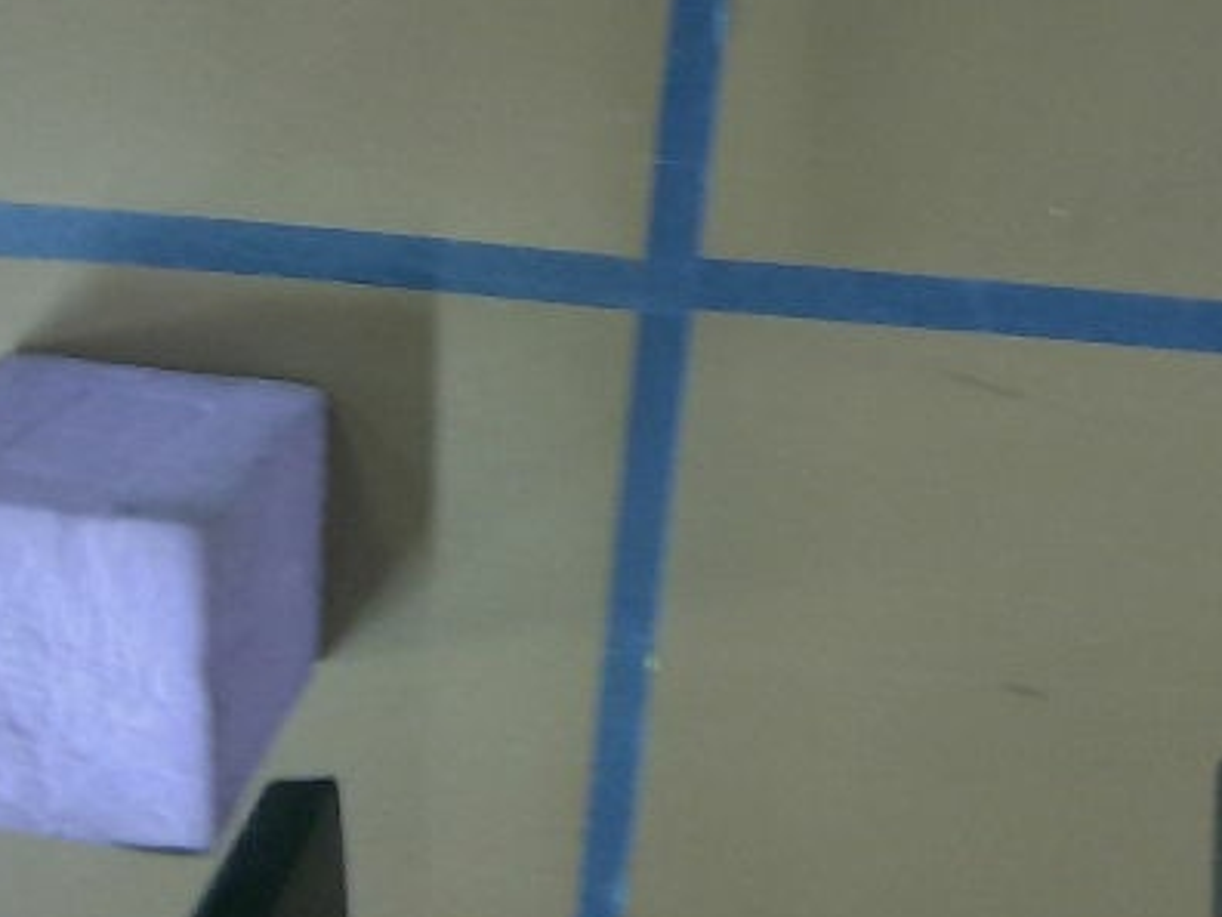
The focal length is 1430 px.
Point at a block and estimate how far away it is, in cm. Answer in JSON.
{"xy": [84, 600], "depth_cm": 20.4}
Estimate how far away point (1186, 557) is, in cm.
26.7
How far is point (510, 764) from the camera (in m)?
0.284
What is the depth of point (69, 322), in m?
0.260
